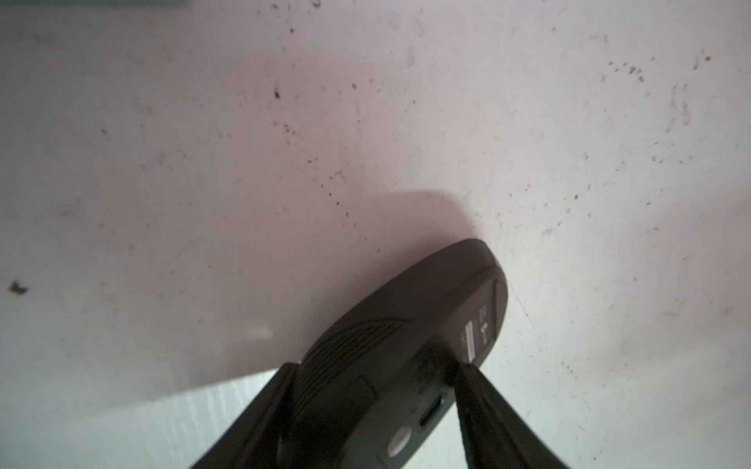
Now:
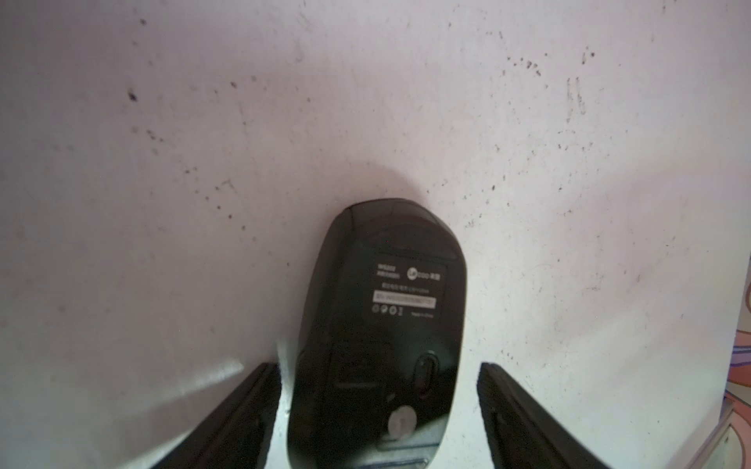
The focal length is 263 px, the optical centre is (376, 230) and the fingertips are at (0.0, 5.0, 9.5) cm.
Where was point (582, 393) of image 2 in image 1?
[642, 422]
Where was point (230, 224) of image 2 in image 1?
[337, 210]
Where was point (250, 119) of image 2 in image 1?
[363, 118]
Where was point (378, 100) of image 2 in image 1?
[475, 103]
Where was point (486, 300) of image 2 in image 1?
[553, 309]
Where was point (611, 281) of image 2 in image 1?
[693, 309]
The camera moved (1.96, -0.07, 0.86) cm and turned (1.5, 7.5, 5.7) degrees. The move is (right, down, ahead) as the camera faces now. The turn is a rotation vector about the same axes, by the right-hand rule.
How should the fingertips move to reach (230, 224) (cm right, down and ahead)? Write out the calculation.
In image 1: (337, 210)
Lens distortion: small
Corrected for the turn = (337, 210) rotated by (-1.5, -7.5, -5.7) degrees = (300, 222)
Parallax in x = 300 - 230 = 70 px
Pixels from centre = 300 - 376 = -76 px
Depth = (focal length · move right - pixels from centre · move ahead) / parallax = (263 · 1.96 - (-76) · 0.86) / 70 = (515.48 - (-65.36)) / 70 = 580.84 / 70 = 8.3 cm
Right of the camera = (x - centre x) · depth / focal length = (230 - 376) · 8.3 / 263 = -4.6 cm
Down from the camera = (y - centre y) · depth / focal length = (224 - 230) · 8.3 / 263 = -0.2 cm
From the fingertips = (right, down, depth) - fingertips = (-4.6, -0.2, 8.3) - (0.0, 5.0, 9.5) = (-4.6, -5.2, -1.2) cm
Between the fingers? no
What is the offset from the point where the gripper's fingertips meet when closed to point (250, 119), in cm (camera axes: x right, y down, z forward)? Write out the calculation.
In image 1: (363, 118)
Lens distortion: small
Corrected for the turn = (363, 118) rotated by (-1.5, -7.5, -5.7) degrees = (318, 128)
Parallax in x = 318 - 250 = 68 px
Pixels from centre = 318 - 376 = -58 px
Depth = (focal length · move right - pixels from centre · move ahead) / parallax = (263 · 1.96 - (-58) · 0.86) / 68 = (515.48 - (-49.88)) / 68 = 565.36 / 68 = 8.3 cm
Right of the camera ≈ -4.0 cm
Down from the camera ≈ -3.3 cm
From the fingertips = (right, down, depth) - fingertips = (-4.0, -3.3, 8.3) - (0.0, 5.0, 9.5) = (-4.0, -8.3, -1.2) cm
Between the fingers? no
